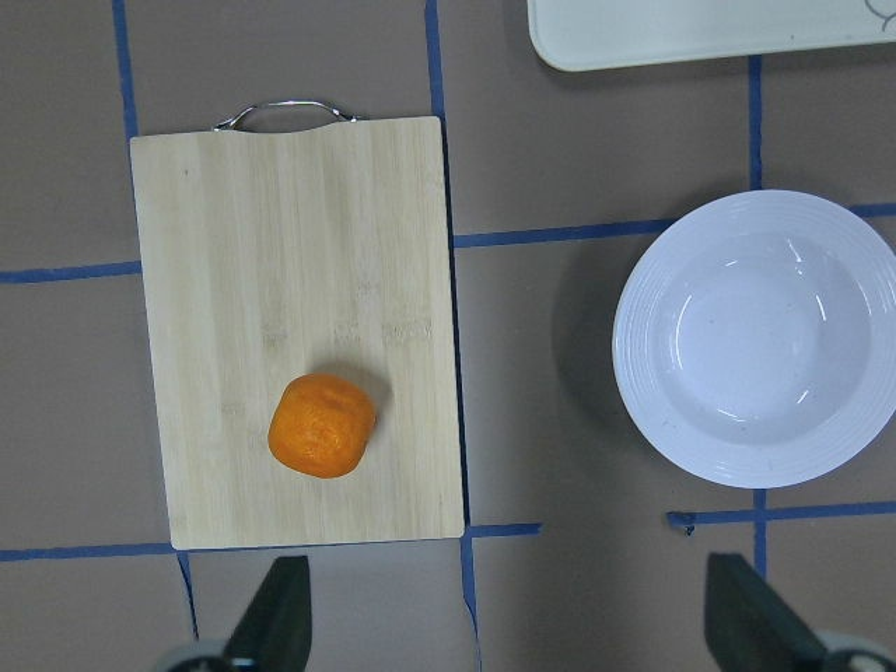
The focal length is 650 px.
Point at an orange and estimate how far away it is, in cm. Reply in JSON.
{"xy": [321, 426], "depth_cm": 45.1}
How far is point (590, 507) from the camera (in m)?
0.53
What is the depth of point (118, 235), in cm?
51.6
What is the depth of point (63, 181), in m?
0.51
